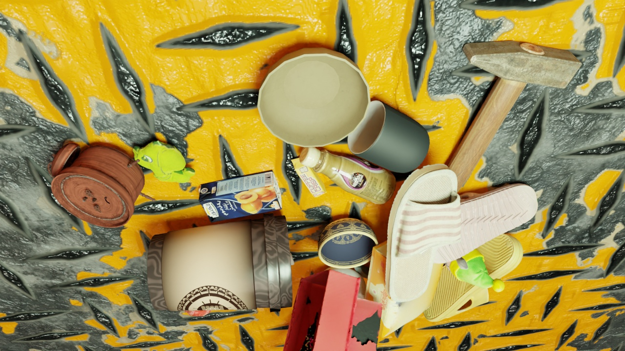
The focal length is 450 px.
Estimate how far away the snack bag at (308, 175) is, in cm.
75.7
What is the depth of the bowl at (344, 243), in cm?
84.7
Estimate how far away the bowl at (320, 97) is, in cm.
62.0
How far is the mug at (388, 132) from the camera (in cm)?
68.0
